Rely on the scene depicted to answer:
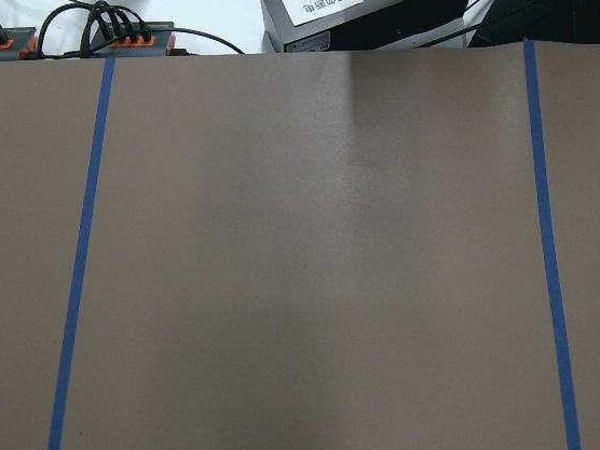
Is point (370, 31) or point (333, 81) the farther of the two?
point (370, 31)

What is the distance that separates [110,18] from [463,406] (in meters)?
0.527

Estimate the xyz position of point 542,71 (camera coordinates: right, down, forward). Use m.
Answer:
(0.224, -0.142, 0.462)

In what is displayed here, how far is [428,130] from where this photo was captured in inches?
17.75

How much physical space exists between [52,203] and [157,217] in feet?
0.322

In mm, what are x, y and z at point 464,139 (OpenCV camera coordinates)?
(147, -76, 446)

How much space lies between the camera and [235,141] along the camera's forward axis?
45.7 cm

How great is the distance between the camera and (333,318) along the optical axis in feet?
1.336

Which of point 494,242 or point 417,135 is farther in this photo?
point 417,135

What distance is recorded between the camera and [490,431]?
1.237 ft

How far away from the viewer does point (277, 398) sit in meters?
0.392

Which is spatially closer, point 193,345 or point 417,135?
point 193,345

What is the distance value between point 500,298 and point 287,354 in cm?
17.9

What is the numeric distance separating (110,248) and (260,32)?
327 millimetres

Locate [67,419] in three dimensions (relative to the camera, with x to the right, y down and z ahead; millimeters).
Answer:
(-186, 155, 395)

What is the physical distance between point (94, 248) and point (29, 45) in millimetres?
317

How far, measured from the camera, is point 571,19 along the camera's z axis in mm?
550

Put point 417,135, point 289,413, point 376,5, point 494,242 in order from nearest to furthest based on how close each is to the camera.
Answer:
point 289,413 → point 494,242 → point 417,135 → point 376,5

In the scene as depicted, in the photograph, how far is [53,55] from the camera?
581mm

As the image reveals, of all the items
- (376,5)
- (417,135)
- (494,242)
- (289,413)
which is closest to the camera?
(289,413)

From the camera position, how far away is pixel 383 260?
41.9 cm

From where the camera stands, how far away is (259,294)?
16.38 inches

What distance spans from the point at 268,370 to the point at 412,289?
0.135 m
